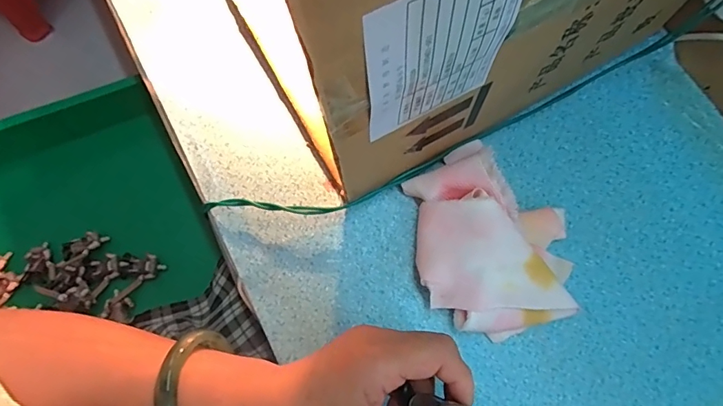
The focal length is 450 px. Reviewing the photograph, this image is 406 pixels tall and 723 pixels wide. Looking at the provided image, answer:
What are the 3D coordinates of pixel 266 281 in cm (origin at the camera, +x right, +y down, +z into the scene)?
(-7.6, 6.3, 35.5)

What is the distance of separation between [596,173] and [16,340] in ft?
1.454

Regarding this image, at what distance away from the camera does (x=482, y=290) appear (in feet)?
1.046

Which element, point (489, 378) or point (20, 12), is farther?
point (20, 12)

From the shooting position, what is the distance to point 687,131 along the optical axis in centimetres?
38.4

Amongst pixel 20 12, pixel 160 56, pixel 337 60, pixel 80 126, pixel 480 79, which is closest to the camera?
pixel 337 60

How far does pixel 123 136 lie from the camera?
2.256 feet

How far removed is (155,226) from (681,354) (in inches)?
25.83

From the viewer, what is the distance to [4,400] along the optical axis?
250mm

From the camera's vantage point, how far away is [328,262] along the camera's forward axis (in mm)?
358

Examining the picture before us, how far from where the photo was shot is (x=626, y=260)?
0.356m

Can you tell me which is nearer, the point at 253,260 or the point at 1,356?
the point at 1,356

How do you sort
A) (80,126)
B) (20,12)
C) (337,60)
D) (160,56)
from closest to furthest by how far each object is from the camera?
(337,60)
(160,56)
(80,126)
(20,12)

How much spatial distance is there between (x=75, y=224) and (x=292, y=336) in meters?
0.523

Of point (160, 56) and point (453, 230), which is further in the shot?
point (160, 56)

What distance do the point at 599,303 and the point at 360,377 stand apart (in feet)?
0.711

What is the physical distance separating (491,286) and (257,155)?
21.8 cm

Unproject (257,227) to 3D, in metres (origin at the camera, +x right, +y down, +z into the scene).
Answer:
(-0.086, 0.020, 0.367)

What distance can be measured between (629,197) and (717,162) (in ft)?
0.274

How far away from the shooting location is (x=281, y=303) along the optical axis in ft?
1.154

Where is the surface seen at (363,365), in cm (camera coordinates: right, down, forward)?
(0.1, 8.7, 24.0)

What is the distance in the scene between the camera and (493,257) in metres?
0.316

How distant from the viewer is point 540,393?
1.087 ft
